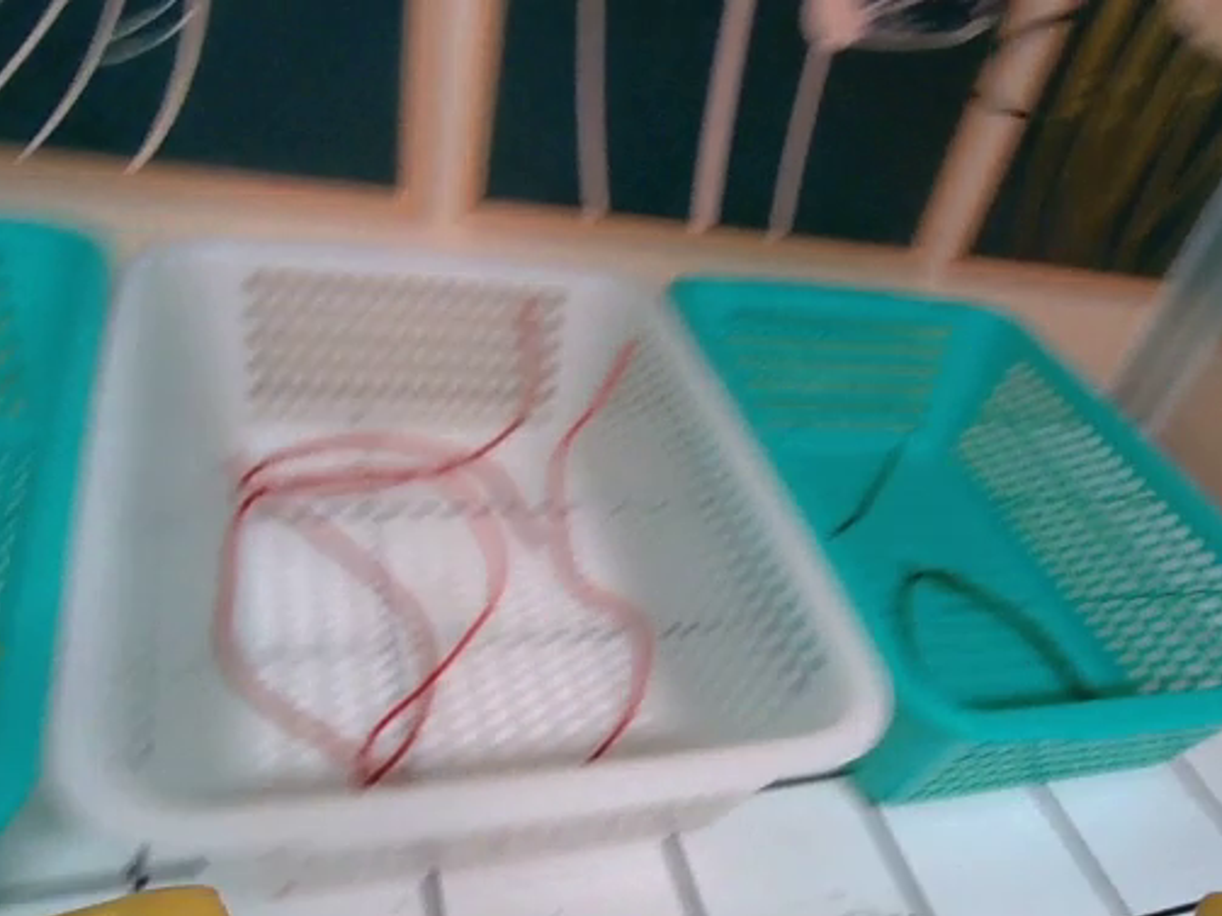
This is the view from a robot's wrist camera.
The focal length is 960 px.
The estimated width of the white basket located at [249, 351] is twenty-seven centimetres.
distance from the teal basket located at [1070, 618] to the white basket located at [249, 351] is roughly forty-nine centimetres
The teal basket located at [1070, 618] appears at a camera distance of fifty-eight centimetres.
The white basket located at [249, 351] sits forty-nine centimetres from the camera.
